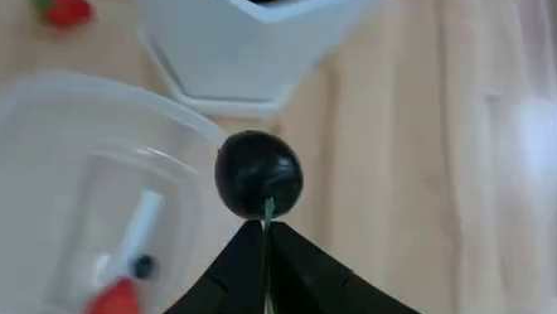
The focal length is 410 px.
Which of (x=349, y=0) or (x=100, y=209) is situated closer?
(x=349, y=0)

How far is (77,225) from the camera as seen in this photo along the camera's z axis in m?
0.254

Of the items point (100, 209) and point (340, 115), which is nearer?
point (100, 209)

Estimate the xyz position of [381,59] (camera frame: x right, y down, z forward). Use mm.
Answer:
(87, -83, 364)

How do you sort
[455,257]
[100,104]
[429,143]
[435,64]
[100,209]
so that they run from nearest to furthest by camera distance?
[100,209], [100,104], [455,257], [429,143], [435,64]

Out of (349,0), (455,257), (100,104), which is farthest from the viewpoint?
(455,257)

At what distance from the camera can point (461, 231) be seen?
1.077 feet

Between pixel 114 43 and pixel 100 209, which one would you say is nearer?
pixel 100 209

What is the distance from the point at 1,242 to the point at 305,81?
24.7 cm

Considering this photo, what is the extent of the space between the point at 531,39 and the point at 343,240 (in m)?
0.282

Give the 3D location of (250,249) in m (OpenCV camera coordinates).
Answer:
(-0.006, 0.019, 0.085)

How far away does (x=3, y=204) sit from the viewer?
24.6 centimetres

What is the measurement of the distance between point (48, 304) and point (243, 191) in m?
0.197

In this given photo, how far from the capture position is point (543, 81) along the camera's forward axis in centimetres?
40.0

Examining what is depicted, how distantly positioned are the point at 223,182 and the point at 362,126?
0.779 ft

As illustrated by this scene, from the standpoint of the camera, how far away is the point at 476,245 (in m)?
0.328

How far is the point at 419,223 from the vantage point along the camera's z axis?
32.0 centimetres

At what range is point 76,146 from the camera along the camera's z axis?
0.889 feet

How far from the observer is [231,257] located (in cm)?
8.0

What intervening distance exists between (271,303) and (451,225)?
26.8cm

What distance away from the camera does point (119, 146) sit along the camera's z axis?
0.915 ft

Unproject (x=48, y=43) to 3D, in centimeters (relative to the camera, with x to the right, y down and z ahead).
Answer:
(-17.5, -8.6, 29.6)

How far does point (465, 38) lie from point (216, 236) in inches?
11.54
